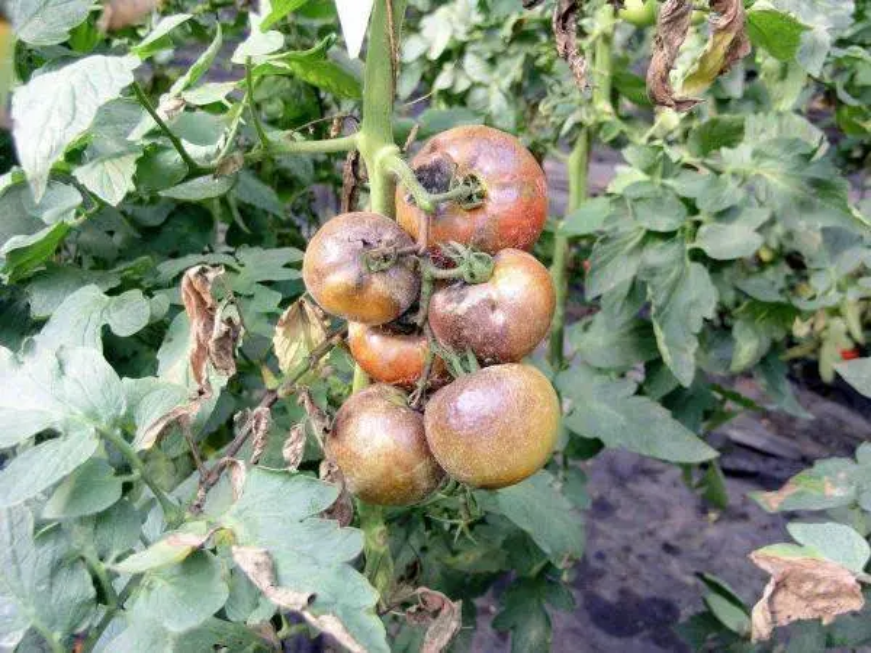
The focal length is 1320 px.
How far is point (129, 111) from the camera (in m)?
0.696
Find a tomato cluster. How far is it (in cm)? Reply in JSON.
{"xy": [443, 324], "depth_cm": 60.6}
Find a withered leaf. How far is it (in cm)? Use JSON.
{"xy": [209, 327], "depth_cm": 65.7}
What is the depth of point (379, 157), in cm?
63.8
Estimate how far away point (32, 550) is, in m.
0.610
